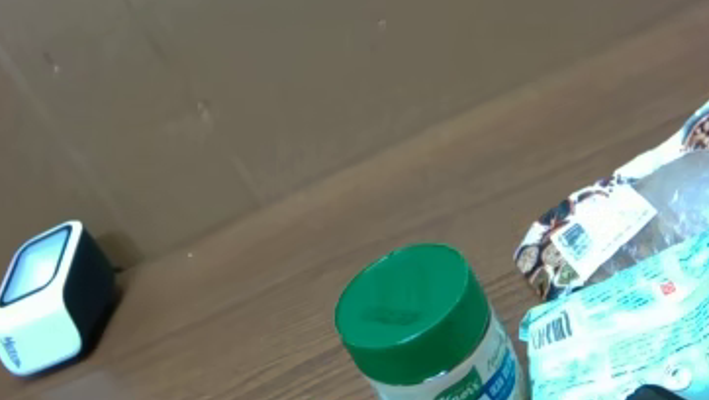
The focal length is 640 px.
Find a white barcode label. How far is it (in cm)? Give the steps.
Pixel: (612, 214)
Endpoints: (563, 257), (635, 191)
Apparent size = sqrt((635 - 563)^2 + (257 - 191)^2) = 98 px
Real size: about 5.0 cm
Distance from the camera = focal length * real size / apparent size = 640 * 5.0 / 98 = 32.7 cm
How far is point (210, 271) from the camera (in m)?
0.597
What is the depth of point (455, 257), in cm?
27.9
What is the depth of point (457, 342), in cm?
25.9
